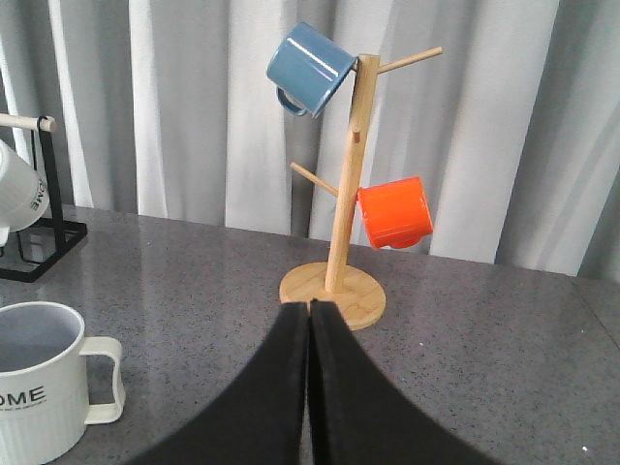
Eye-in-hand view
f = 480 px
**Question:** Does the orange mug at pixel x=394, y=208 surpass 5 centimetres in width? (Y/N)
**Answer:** Y

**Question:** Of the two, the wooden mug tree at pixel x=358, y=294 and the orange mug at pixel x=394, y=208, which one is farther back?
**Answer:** The wooden mug tree

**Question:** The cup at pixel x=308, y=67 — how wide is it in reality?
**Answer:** Around 6.8 centimetres

